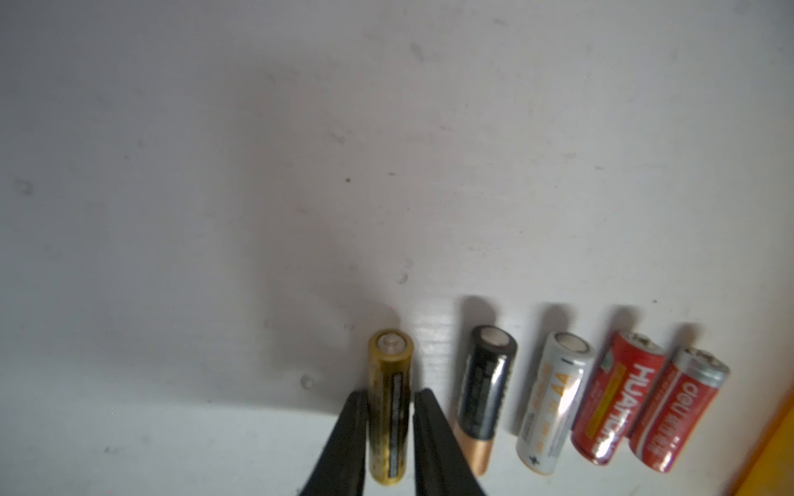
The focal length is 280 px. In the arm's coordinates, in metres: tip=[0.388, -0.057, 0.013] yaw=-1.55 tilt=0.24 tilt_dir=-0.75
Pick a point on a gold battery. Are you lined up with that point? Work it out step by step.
Gold battery: pixel (390, 386)
Spot straight below the gripper: (393, 400)
Error right in the image ~ -0.003 m
Error up in the image ~ 0.016 m
Image right, in the arm's axes = (cos(yaw), sin(yaw)) = (cos(-1.55), sin(-1.55)) = (0.021, -1.000)
Image up, in the arm's axes = (-sin(yaw), cos(yaw)) = (1.000, 0.021)
Move = error right * image right + error up * image up = -0.003 * (0.021, -1.000) + 0.016 * (1.000, 0.021) = (0.016, 0.003) m
New position = tip + move = (0.388, -0.057) + (0.016, 0.003) = (0.404, -0.054) m
Length of the move = sqrt(0.016**2 + 0.003**2) = 0.016 m
Lined up (within 0.02 m)? 0.016 < 0.02, so yes
